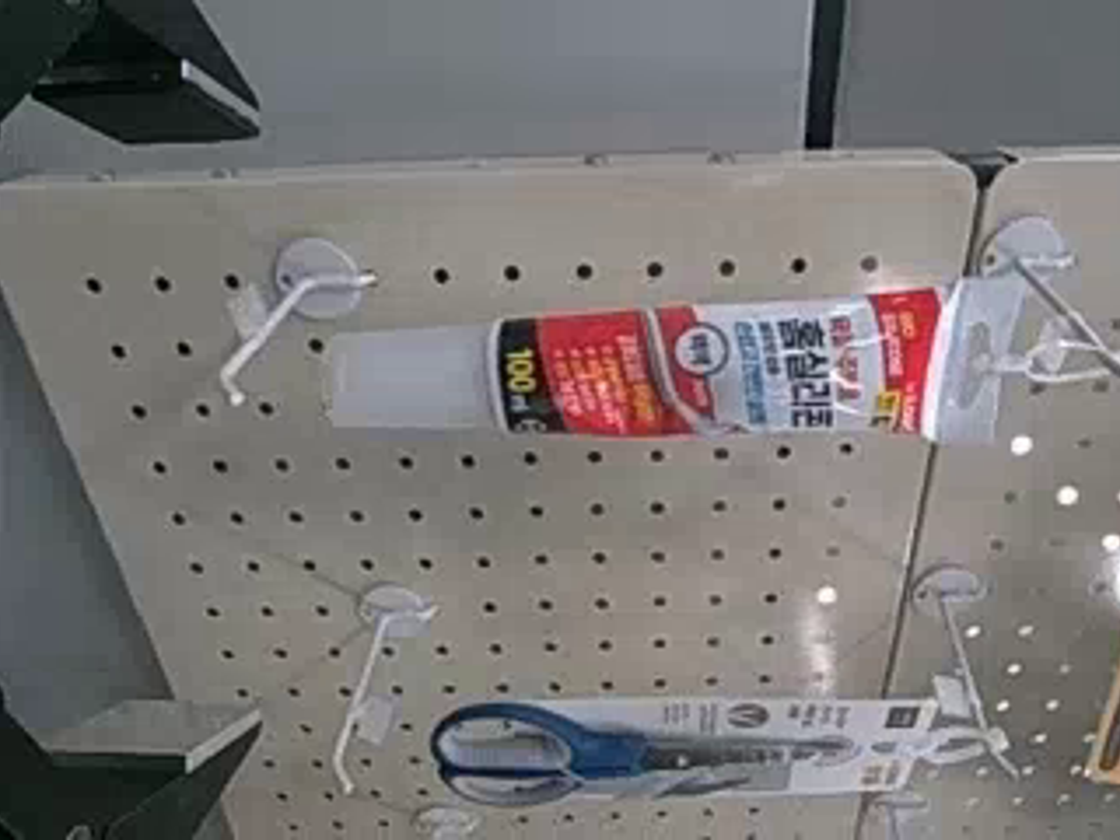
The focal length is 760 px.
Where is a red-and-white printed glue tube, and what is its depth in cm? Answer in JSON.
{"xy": [792, 365], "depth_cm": 21.9}
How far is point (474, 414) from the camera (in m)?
0.22
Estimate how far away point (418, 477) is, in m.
0.35
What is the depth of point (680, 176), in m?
0.29
